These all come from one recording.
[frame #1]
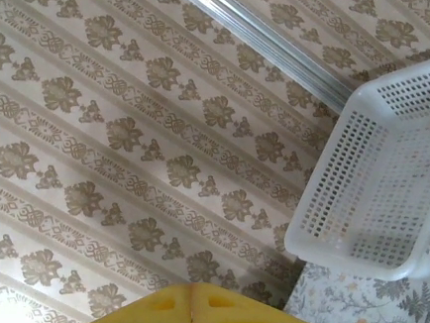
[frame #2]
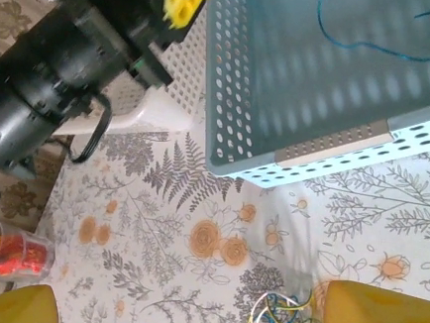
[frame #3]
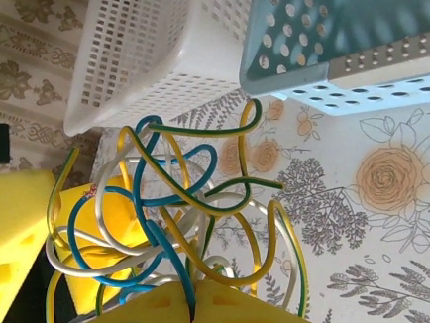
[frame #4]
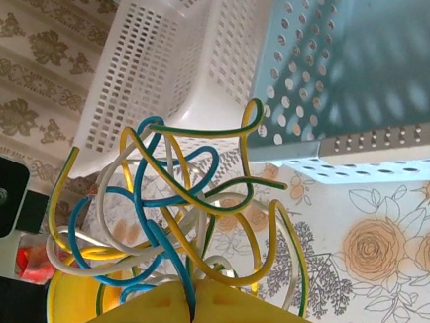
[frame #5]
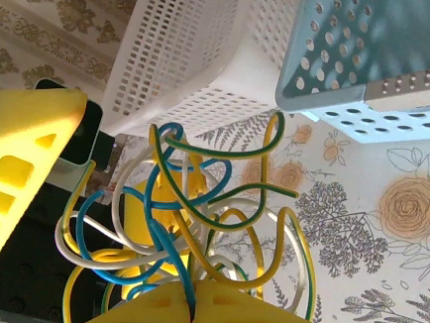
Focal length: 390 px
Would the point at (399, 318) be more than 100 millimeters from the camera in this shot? yes
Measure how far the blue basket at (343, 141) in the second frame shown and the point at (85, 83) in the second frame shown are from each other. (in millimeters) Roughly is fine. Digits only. 169
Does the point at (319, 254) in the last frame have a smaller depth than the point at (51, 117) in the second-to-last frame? yes
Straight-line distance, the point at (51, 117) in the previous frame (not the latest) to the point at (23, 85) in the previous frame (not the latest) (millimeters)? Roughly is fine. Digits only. 73
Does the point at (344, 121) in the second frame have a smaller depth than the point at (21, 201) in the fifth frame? no
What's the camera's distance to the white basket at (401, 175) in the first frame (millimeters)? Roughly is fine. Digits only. 680
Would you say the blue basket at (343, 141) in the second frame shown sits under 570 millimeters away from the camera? yes
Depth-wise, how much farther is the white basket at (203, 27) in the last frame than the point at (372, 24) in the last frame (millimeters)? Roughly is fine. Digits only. 264
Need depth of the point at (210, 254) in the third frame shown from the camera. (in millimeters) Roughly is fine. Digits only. 347
